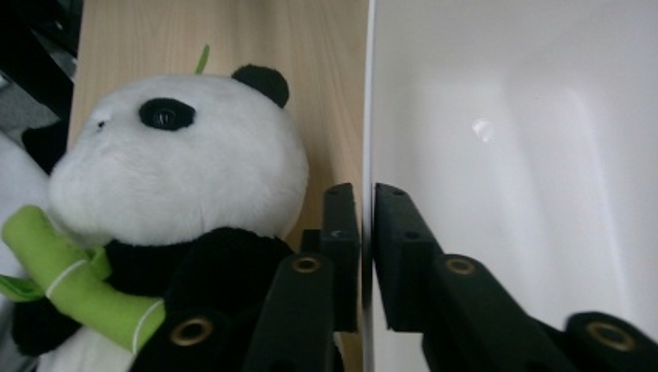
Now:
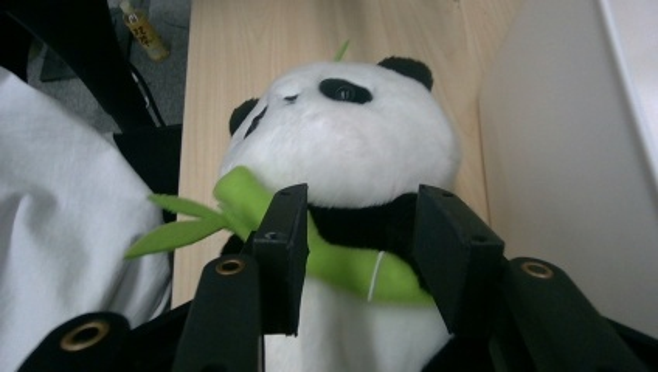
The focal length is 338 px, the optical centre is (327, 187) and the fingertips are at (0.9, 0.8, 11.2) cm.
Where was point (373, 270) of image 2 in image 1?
[137, 324]
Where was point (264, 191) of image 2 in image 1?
[62, 230]
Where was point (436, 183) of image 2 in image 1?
[256, 214]
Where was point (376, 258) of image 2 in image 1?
[147, 308]
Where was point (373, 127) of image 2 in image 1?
[175, 160]
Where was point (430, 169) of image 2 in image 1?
[247, 201]
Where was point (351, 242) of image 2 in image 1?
[139, 288]
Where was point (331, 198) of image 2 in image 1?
[131, 236]
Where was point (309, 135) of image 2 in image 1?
[98, 173]
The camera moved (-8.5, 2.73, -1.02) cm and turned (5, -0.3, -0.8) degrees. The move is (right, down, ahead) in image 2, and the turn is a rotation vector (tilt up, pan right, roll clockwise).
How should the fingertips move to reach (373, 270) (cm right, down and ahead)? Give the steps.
In image 1: (137, 324)
Lens distortion: small
Without the rotation = (137, 324) rotated by (-5, 0.3, 0.8) degrees = (130, 356)
Shift in x = 130 - 373 = -243 px
Pixels from centre = 130 - 327 = -197 px
Depth = (focal length * move right - pixels from centre * move ahead) / shift = (338 * (-8.5) - (-197) * (-1.02)) / (-243) = (-2873 - 200.94) / (-243) = -3073.94 / (-243) = 12.6 cm
Right of the camera = (x - centre x) * depth / focal length = (373 - 327) * 12.6 / 338 = 1.7 cm
Down from the camera = (y - centre y) * depth / focal length = (270 - 187) * 12.6 / 338 = 3.1 cm
From the fingertips = (right, down, depth) - fingertips = (1.7, 3.1, 12.6) - (0.9, 0.8, 11.2) = (0.8, 2.3, 1.4) cm
Would the fingertips close on that exact spot? no
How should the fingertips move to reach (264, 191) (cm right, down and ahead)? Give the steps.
In image 1: (62, 230)
Lens distortion: small
Without the rotation = (62, 230) rotated by (-5, 0.3, 0.8) degrees = (60, 256)
Shift in x = 60 - 264 = -204 px
Pixels from centre = 60 - 327 = -267 px
Depth = (focal length * move right - pixels from centre * move ahead) / shift = (338 * (-8.5) - (-267) * (-1.02)) / (-204) = (-2873 - 272.34) / (-204) = -3145.34 / (-204) = 15.4 cm
Right of the camera = (x - centre x) * depth / focal length = (264 - 327) * 15.4 / 338 = -2.9 cm
Down from the camera = (y - centre y) * depth / focal length = (191 - 187) * 15.4 / 338 = 0.2 cm
From the fingertips = (right, down, depth) - fingertips = (-2.9, 0.2, 15.4) - (0.9, 0.8, 11.2) = (-3.8, -0.6, 4.2) cm
Would the fingertips close on that exact spot? no
